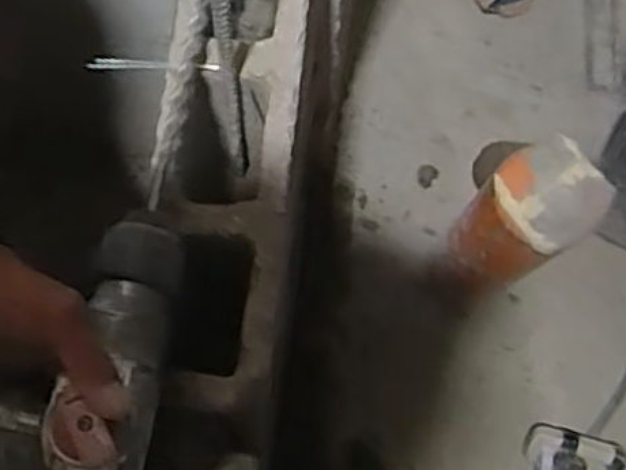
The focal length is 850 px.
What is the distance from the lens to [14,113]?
112.6 cm

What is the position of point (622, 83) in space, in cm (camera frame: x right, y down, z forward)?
(46.8, -22.9, 130.8)

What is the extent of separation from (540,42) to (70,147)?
73.6cm

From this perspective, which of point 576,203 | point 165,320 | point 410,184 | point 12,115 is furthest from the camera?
point 410,184

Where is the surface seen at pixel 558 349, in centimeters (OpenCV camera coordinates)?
(34.5, 16.1, 121.0)

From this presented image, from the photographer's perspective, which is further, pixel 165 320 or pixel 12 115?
pixel 12 115

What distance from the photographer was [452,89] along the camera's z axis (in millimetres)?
1317

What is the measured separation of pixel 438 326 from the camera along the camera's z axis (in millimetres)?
1204

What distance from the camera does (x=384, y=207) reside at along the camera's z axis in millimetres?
1249

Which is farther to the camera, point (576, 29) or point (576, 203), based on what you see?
point (576, 29)

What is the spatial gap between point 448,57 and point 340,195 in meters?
0.291

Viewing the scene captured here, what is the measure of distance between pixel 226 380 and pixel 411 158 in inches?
31.37

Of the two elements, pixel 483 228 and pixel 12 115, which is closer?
pixel 483 228

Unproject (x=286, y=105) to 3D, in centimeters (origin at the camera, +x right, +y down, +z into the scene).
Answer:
(-1.8, -8.7, 57.2)

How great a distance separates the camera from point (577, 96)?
131.0 cm

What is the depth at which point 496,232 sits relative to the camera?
88.8 centimetres

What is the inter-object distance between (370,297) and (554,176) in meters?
0.421

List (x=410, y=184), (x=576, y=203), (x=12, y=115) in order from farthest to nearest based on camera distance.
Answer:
(x=410, y=184) > (x=12, y=115) > (x=576, y=203)

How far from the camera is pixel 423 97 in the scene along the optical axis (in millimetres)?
1312

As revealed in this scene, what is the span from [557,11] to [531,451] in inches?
26.89

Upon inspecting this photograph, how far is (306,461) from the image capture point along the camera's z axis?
3.851 ft

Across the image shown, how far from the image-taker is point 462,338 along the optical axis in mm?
1203

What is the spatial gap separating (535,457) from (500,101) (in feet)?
1.741
